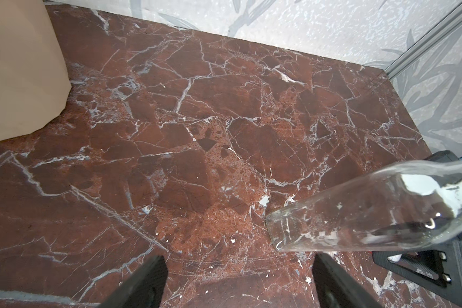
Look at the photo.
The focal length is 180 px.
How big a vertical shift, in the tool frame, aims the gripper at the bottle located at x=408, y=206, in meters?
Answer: Up by 0.007 metres
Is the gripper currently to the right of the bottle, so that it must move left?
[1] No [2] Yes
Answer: [1]
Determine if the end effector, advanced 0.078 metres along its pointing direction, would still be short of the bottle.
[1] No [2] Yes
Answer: [1]
